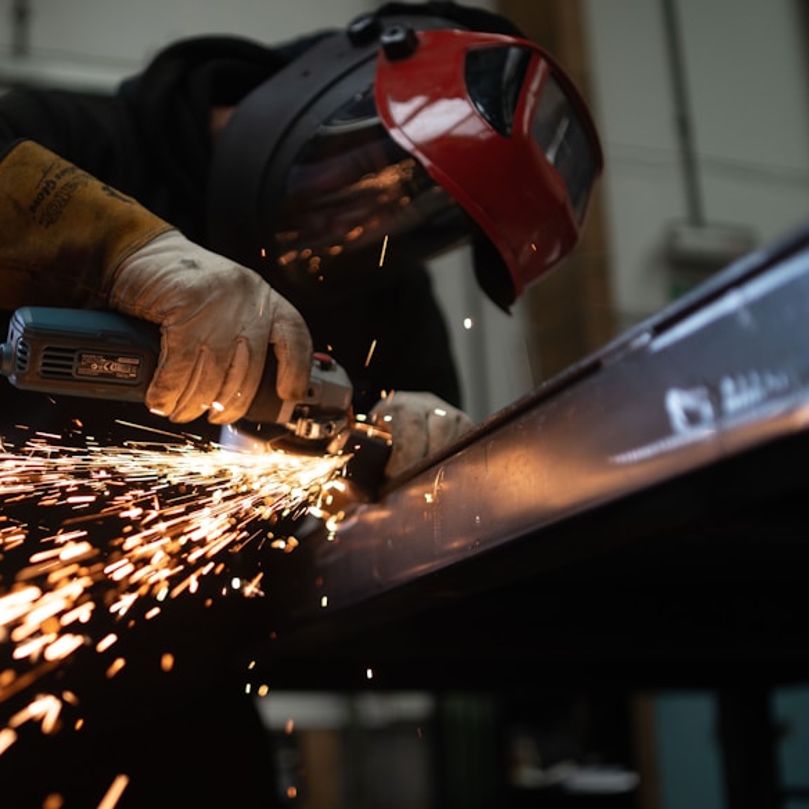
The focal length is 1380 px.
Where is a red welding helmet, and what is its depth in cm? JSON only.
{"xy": [406, 158], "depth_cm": 119.4}
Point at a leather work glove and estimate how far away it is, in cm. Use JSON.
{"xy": [130, 276], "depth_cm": 99.1}
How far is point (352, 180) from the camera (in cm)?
122.6
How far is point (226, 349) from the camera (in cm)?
98.5
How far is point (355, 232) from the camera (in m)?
1.24
